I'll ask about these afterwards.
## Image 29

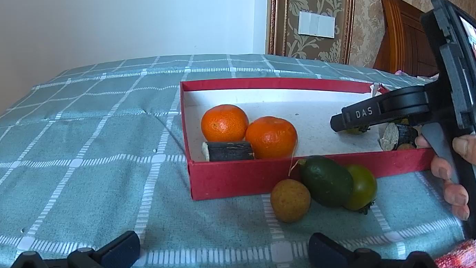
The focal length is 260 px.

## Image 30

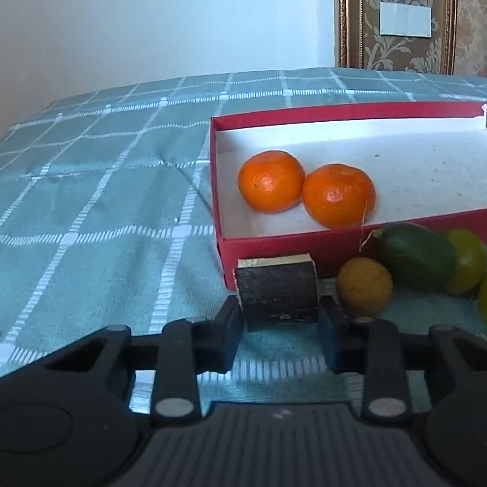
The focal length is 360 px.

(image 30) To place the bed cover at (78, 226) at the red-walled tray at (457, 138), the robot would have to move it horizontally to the right in the image.
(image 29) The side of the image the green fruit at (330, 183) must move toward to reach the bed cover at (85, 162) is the left.
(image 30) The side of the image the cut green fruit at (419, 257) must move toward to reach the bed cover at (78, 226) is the left.
